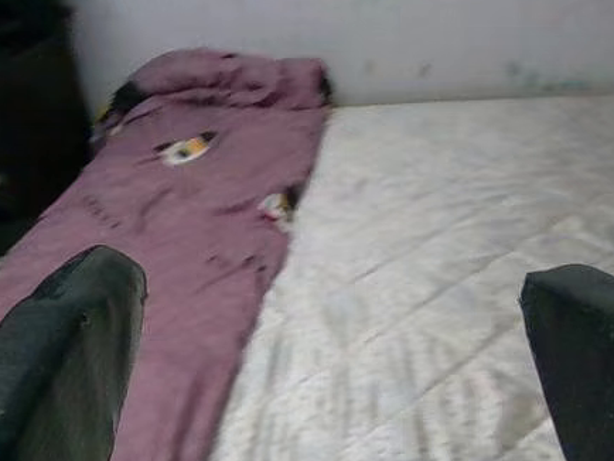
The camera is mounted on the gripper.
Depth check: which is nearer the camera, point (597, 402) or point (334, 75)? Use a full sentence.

Of point (597, 402) and point (334, 75), the one in front from the camera's view is point (597, 402).

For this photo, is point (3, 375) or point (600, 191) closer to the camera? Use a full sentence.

The nearer to the camera, of point (3, 375) and point (600, 191), is point (3, 375).

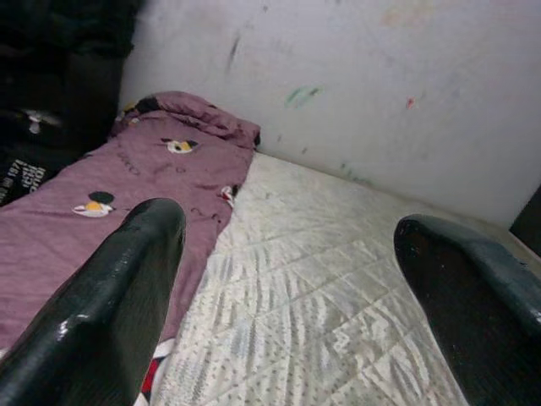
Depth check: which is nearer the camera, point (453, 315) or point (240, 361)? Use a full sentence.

Of point (453, 315) and point (240, 361), the one in front from the camera's view is point (453, 315).

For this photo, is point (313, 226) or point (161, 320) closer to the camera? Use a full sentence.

The nearer to the camera, of point (313, 226) and point (161, 320), is point (161, 320).

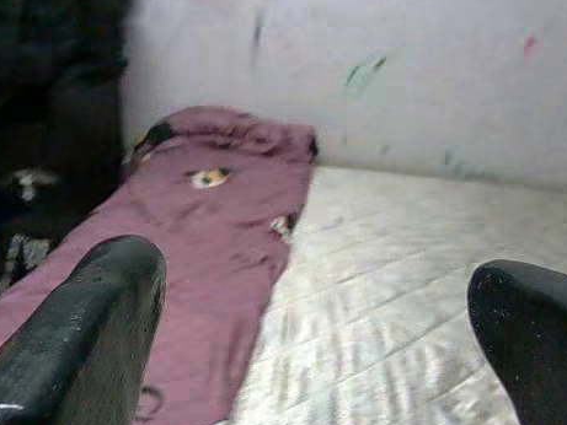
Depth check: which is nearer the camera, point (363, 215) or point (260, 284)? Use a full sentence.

Of point (363, 215) and point (260, 284), the one in front from the camera's view is point (260, 284).

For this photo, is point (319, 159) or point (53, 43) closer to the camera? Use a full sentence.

The nearer to the camera, of point (319, 159) and point (53, 43), is point (53, 43).

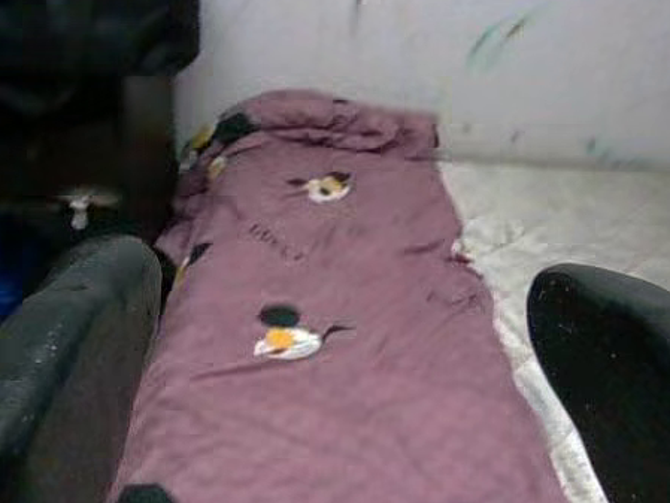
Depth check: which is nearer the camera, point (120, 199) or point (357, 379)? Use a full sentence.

Of point (120, 199) and point (357, 379), the one in front from the camera's view is point (357, 379).

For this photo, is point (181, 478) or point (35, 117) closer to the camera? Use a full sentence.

The nearer to the camera, of point (181, 478) and point (35, 117), is point (181, 478).

